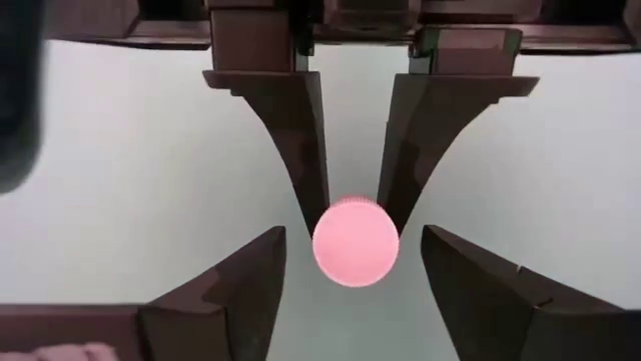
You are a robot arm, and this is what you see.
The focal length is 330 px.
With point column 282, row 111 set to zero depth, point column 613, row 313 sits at -6 cm.
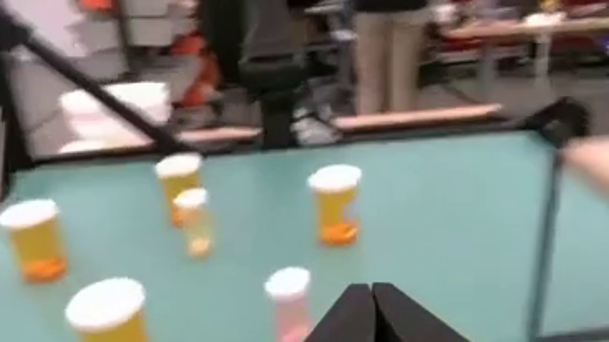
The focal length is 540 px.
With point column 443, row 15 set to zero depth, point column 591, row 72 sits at 165 cm.
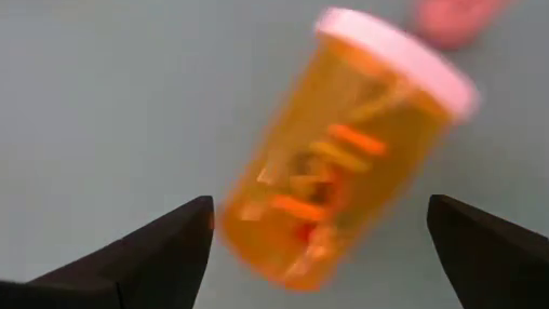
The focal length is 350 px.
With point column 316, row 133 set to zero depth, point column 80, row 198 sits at 6 cm.
